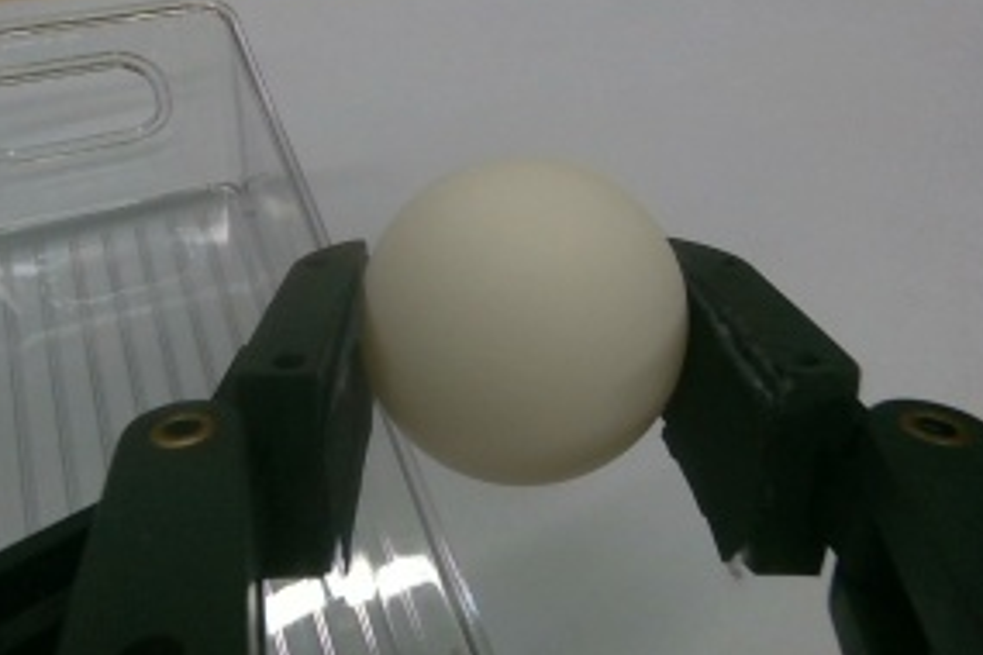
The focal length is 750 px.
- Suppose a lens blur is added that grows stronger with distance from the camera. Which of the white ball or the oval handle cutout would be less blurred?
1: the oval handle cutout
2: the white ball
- 2
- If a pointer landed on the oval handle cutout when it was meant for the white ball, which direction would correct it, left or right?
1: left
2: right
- 2
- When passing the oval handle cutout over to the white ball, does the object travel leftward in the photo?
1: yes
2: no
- 2
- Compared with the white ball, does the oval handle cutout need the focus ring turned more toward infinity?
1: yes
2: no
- 1
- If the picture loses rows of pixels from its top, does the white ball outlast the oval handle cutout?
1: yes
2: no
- 1
